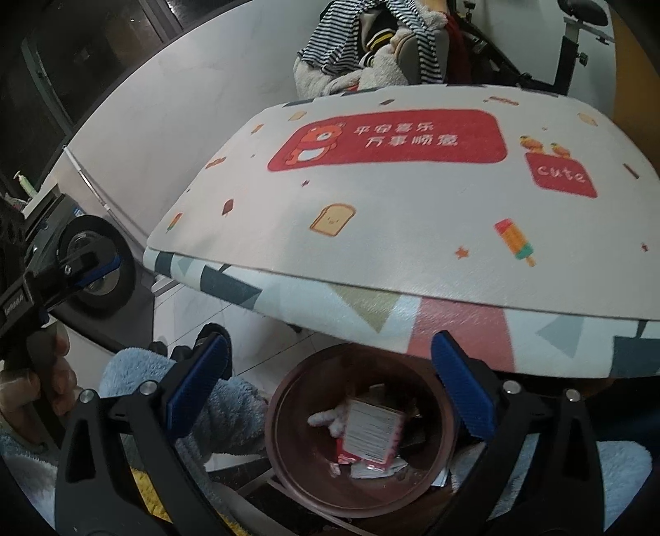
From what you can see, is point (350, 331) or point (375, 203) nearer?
point (350, 331)

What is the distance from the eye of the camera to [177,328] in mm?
997

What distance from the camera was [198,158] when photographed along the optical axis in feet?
3.38

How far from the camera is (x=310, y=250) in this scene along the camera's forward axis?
257 mm

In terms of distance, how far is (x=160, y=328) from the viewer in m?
1.04

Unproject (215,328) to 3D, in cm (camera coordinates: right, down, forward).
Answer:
(-41.9, 23.4, 84.3)

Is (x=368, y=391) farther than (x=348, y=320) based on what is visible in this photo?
Yes

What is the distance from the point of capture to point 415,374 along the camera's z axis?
33.8 cm

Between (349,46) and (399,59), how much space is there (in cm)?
26.5

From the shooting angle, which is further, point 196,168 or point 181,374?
point 196,168

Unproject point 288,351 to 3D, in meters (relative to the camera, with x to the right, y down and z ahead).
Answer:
(-0.130, 0.271, 0.756)

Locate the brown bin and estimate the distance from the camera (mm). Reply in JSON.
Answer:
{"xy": [363, 429], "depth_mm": 390}

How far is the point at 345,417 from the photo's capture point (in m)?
0.41

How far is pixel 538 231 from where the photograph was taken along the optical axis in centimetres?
17.2

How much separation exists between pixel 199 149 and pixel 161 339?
934 mm

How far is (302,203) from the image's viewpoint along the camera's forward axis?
1.017ft

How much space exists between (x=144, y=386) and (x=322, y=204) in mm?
264

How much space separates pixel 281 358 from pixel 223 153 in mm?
613
